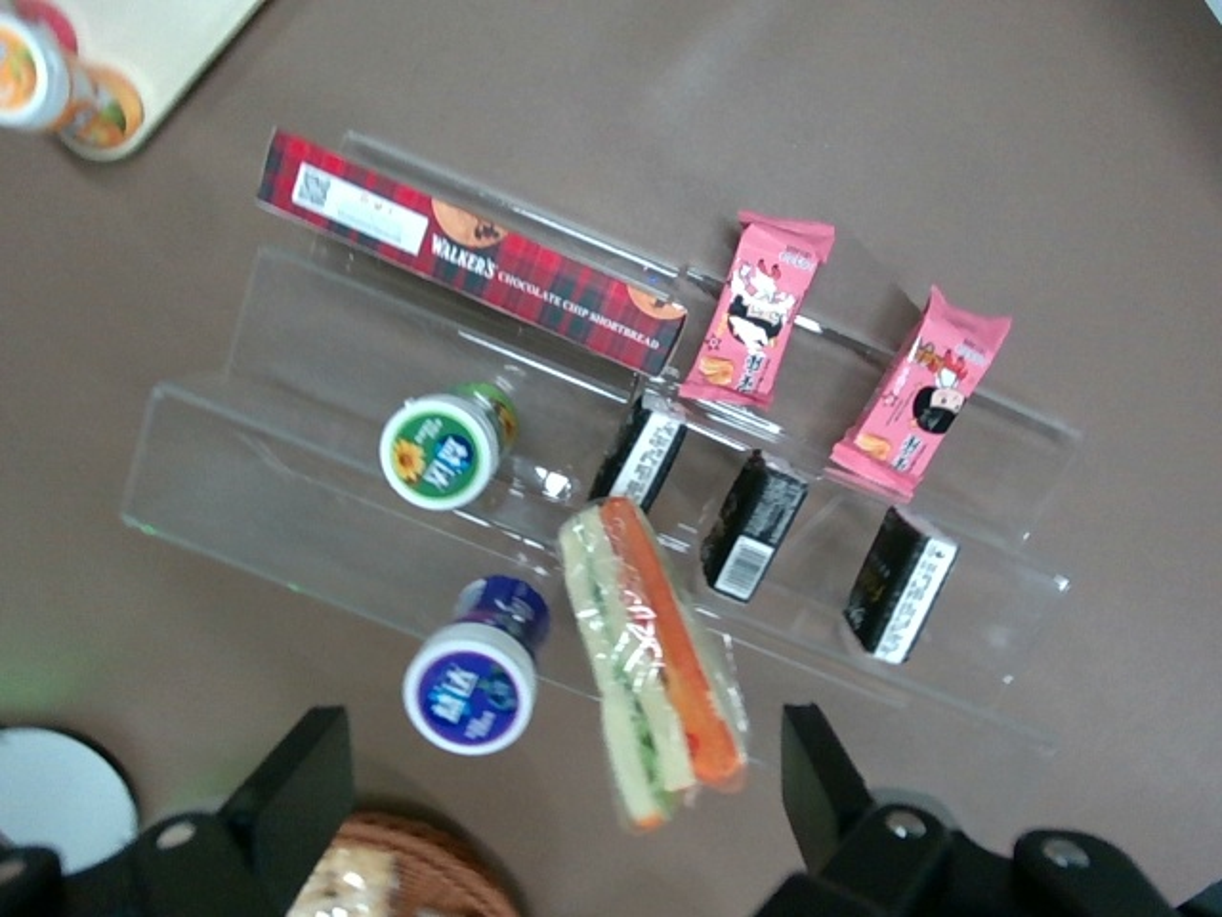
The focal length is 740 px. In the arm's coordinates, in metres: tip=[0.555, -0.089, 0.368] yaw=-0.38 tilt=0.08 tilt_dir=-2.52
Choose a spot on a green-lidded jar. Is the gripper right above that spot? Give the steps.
Green-lidded jar: at (443, 447)
Going straight down, the gripper lands at: (622, 473)
Gap right in the image ≈ -0.084 m
Gap up in the image ≈ 0.020 m
Image right, in the arm's axes = (cos(yaw), sin(yaw)) = (cos(-0.38), sin(-0.38)) = (0.929, -0.371)
Image up, in the arm's axes = (-sin(yaw), cos(yaw)) = (0.371, 0.929)
Move = gap right × image right + gap up × image up = -0.084 × (0.929, -0.371) + 0.020 × (0.371, 0.929) = (-0.071, 0.050) m
New position = tip + move = (0.555, -0.089) + (-0.071, 0.050) = (0.484, -0.039) m
Length of the move = √((-0.071)² + 0.050²) = 0.087 m
Lined up (within 0.02 m)? 0.087 ≥ 0.02, so no
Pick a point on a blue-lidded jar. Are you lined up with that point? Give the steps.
Blue-lidded jar: at (472, 679)
Going straight down, the gripper lands at: (622, 473)
Gap right in the image ≈ -0.061 m
Gap up in the image ≈ -0.068 m
Image right, in the arm's axes = (cos(yaw), sin(yaw)) = (cos(-0.38), sin(-0.38)) = (0.929, -0.371)
Image up, in the arm's axes = (-sin(yaw), cos(yaw)) = (0.371, 0.929)
Move = gap right × image right + gap up × image up = -0.061 × (0.929, -0.371) + (-0.068) × (0.371, 0.929) = (-0.082, -0.041) m
New position = tip + move = (0.555, -0.089) + (-0.082, -0.041) = (0.473, -0.130) m
Length of the move = √((-0.082)² + (-0.041)²) = 0.092 m
Lined up (within 0.02 m)? 0.092 ≥ 0.02, so no
